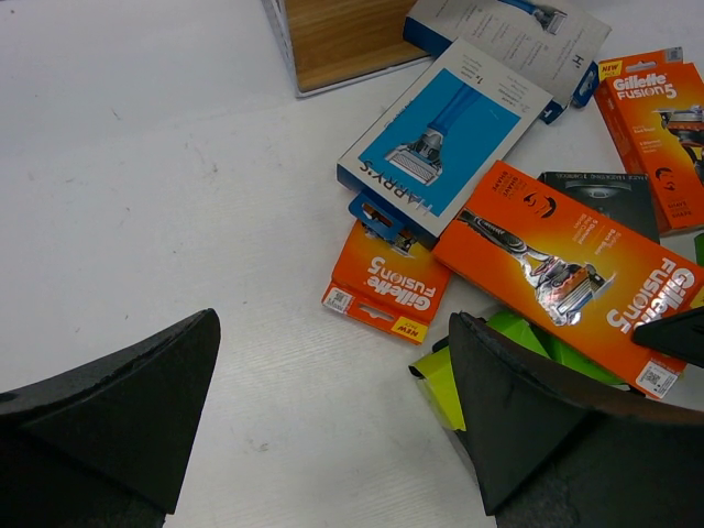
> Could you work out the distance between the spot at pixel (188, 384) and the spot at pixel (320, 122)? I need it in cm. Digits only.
39.2
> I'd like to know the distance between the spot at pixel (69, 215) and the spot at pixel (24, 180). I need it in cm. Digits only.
6.7
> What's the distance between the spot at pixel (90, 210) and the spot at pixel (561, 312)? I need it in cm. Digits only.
44.9
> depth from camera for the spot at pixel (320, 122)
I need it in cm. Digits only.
46.4
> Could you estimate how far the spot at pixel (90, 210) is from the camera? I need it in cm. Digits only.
43.7
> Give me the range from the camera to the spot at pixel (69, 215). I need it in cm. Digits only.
43.6
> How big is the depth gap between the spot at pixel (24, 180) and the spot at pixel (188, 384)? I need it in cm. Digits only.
32.6
